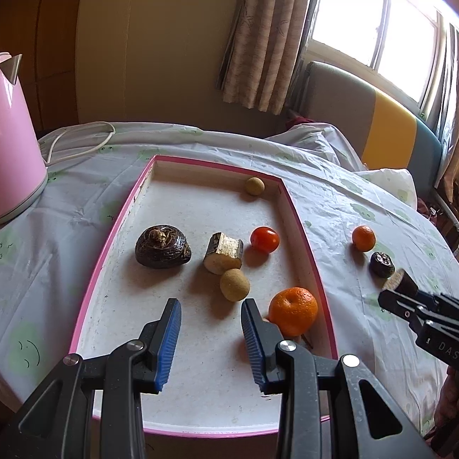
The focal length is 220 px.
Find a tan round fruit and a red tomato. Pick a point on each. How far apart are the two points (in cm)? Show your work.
Tan round fruit: at (234, 284), depth ≈ 16.9 cm
Red tomato: at (265, 239), depth ≈ 21.1 cm
Gap across the image ≈ 5.1 cm
Depth gap = 21.1 - 16.9 = 4.2 cm
Straight-line distance = sqrt(gap across the image^2 + depth gap^2) = sqrt(5.1^2 + 4.2^2) = 6.6 cm
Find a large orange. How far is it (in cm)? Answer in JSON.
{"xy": [293, 311], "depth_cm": 14.9}
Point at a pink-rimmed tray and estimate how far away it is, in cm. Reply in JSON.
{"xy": [109, 244], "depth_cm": 16.9}
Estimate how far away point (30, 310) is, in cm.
14.0
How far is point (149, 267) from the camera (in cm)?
18.9
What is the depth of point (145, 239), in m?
0.180
